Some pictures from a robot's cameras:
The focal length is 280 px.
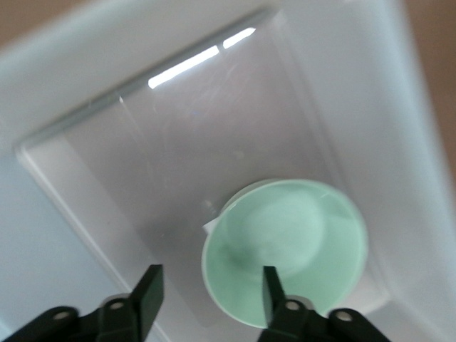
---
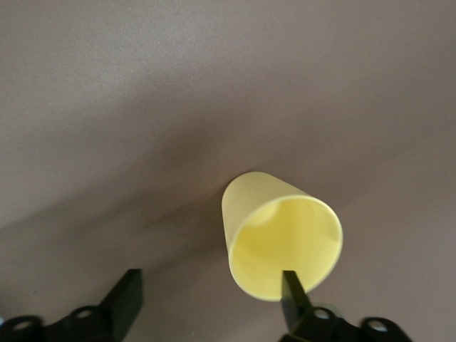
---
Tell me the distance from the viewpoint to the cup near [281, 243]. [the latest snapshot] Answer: Somewhere near 0.235 m.
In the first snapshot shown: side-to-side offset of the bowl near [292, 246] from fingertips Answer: For the bowl near [292, 246]: 0.066 m to the right.
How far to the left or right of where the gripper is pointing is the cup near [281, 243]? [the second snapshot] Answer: About 0.054 m to the right, I think.
